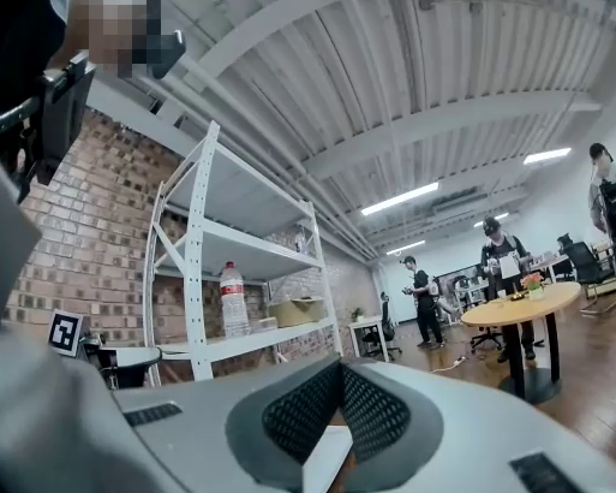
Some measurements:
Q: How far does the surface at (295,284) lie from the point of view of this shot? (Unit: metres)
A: 2.112 m
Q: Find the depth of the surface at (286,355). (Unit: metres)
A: 1.522 m
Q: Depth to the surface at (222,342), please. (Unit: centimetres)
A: 52.0 cm
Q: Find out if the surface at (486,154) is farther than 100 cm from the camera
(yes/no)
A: yes
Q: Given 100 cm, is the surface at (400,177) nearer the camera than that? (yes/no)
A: no
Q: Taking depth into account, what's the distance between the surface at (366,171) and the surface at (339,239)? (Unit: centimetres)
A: 180.3 cm
